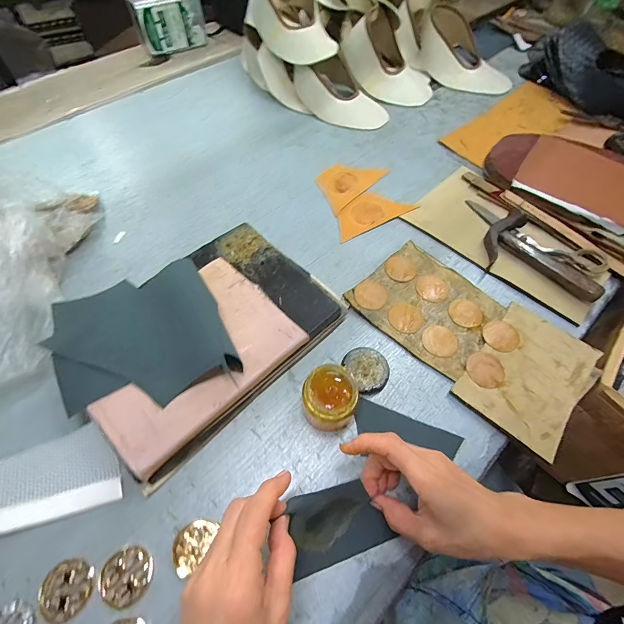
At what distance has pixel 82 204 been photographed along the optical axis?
53.9 centimetres

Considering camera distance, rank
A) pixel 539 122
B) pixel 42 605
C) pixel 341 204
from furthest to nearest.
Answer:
pixel 539 122 > pixel 341 204 > pixel 42 605

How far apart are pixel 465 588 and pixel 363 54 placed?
899mm

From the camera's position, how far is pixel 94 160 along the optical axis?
63.2 cm

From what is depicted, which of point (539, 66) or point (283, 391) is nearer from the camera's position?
point (283, 391)

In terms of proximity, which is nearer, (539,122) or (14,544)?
(14,544)

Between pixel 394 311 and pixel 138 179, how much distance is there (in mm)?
506

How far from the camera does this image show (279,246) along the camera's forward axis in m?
0.531

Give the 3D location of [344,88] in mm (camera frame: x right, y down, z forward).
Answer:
(72, -497, 757)

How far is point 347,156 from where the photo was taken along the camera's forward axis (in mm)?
649

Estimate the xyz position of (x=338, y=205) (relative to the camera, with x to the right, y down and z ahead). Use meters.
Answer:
(0.045, -0.182, 0.582)

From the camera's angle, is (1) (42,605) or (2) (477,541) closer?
(2) (477,541)

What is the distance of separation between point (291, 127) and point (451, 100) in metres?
0.373

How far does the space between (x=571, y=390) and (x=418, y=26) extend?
86.1 centimetres

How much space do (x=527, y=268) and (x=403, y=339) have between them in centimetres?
23.2

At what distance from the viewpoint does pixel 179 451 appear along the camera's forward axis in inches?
13.75

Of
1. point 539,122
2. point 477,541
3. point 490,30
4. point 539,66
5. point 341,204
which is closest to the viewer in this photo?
point 477,541

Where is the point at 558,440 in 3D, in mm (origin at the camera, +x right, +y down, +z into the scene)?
(271, 141, 374)

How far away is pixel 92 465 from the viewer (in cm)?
35.7

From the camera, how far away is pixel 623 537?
0.267 metres

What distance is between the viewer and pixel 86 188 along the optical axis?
1.939ft

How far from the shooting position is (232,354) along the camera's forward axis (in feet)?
1.181

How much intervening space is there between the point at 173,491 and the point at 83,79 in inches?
55.67
